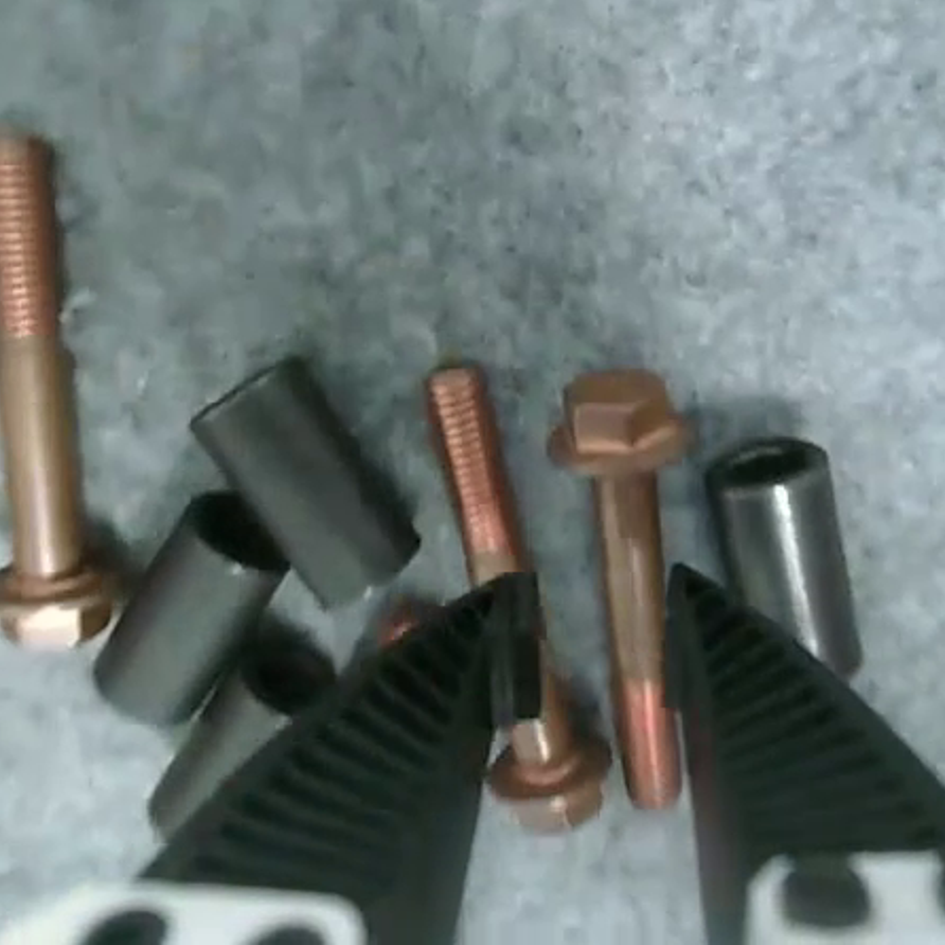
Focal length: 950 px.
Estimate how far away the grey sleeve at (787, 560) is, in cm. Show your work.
True span: about 1.6 cm
Edge pixels: (728, 571), (843, 551)
Apparent span = sqrt((843 - 728)^2 + (571 - 551)^2) = 117 px
Depth = focal length * true span / apparent span = 950 * 1.6 / 117 = 13.0 cm
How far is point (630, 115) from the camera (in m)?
0.132
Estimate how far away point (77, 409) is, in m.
0.150
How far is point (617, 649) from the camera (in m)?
0.148
